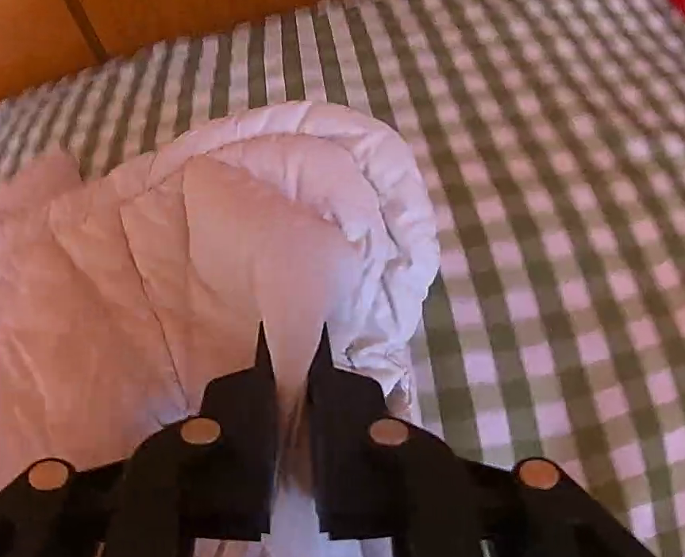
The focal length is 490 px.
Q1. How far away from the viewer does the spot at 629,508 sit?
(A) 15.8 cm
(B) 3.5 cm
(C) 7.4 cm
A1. A

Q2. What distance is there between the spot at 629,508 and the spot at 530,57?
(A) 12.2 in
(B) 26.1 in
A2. A

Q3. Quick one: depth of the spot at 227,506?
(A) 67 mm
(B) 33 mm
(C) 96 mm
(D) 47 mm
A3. A

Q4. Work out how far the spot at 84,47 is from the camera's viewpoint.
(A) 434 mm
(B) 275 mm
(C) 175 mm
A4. A

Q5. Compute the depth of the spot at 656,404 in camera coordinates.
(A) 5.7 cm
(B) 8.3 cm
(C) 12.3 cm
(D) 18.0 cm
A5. D

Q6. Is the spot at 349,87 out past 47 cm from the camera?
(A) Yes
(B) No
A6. B

